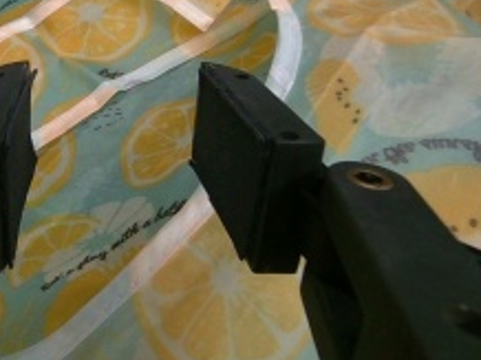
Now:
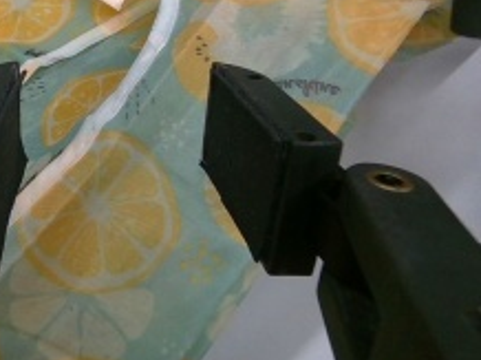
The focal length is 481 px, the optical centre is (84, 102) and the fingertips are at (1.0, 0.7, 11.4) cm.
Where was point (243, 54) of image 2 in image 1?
[391, 102]
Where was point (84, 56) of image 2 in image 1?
[164, 80]
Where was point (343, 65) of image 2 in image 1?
out of view
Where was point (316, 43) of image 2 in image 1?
out of view
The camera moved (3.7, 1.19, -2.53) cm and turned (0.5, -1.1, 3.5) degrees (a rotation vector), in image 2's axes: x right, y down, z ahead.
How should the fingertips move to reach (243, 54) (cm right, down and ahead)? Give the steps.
Match in image 1: (391, 102)
Lens distortion: small
Without the rotation = (391, 102) rotated by (-0.5, 1.1, -3.5) degrees = (404, 87)
Shift in x = 404 - 243 = 161 px
Pixels from centre = 404 - 84 = 320 px
Depth = (focal length * move right - pixels from centre * move ahead) / shift = (481 * 3.7 - 320 * (-2.53)) / 161 = (1779.7 - (-809.6)) / 161 = 2589.3 / 161 = 16.1 cm
Right of the camera = (x - centre x) * depth / focal length = (243 - 84) * 16.1 / 481 = 5.3 cm
Down from the camera = (y - centre y) * depth / focal length = (54 - 102) * 16.1 / 481 = -1.6 cm
From the fingertips = (right, down, depth) - fingertips = (5.3, -1.6, 16.1) - (1.0, 0.7, 11.4) = (4.3, -2.3, 4.7) cm
If I closed now, would that point be between the fingertips? no
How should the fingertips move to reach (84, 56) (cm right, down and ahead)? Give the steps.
Match in image 1: (164, 80)
Lens distortion: small
Without the rotation = (164, 80) rotated by (-0.5, 1.1, -3.5) degrees = (172, 79)
Shift in x = 172 - 84 = 88 px
Pixels from centre = 172 - 84 = 88 px
Depth = (focal length * move right - pixels from centre * move ahead) / shift = (481 * 3.7 - 88 * (-2.53)) / 88 = (1779.7 - (-222.64)) / 88 = 2002.34 / 88 = 22.8 cm
Right of the camera = (x - centre x) * depth / focal length = (84 - 84) * 22.8 / 481 = 0.0 cm
Down from the camera = (y - centre y) * depth / focal length = (56 - 102) * 22.8 / 481 = -2.2 cm
From the fingertips = (right, down, depth) - fingertips = (0.0, -2.2, 22.8) - (1.0, 0.7, 11.4) = (-1.0, -2.9, 11.4) cm
If I closed now, would that point be between the fingertips? no
